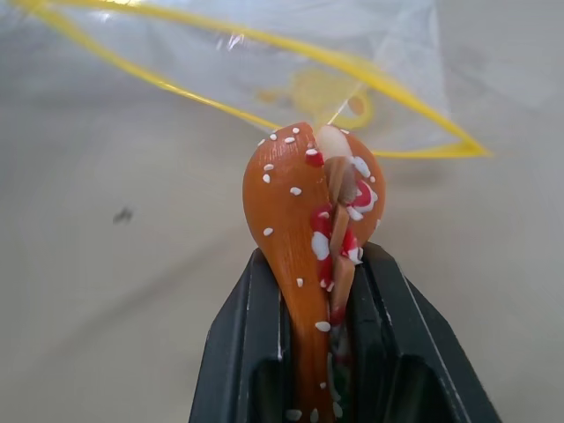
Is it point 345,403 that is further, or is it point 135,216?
point 135,216

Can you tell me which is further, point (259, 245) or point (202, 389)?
point (259, 245)

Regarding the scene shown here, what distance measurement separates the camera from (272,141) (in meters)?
0.083

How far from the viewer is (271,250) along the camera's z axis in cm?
7.2

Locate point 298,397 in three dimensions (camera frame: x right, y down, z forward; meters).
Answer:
(0.004, 0.033, 0.062)

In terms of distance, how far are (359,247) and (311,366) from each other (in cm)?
2.6

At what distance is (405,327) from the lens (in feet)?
0.197

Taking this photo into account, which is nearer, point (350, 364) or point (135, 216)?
point (350, 364)

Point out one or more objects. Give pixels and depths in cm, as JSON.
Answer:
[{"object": "speckled orange snack", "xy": [307, 220], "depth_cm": 7.0}]

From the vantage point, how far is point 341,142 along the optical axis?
0.084 metres

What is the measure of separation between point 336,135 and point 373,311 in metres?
0.043

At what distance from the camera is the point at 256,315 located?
0.063 metres

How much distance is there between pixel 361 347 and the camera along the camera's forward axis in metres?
0.059

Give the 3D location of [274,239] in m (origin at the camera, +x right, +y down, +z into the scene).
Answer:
(-0.001, 0.006, 0.071)

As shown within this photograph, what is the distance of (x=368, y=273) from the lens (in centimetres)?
7.6

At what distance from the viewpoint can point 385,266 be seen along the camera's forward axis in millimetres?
76
